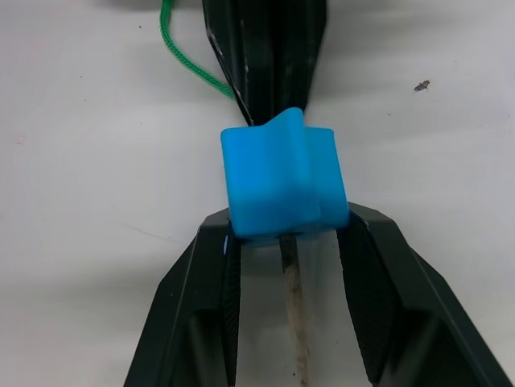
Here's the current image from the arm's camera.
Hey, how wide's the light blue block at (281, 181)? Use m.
Approx. 0.031 metres.
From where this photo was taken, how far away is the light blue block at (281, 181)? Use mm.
Approx. 76 millimetres.
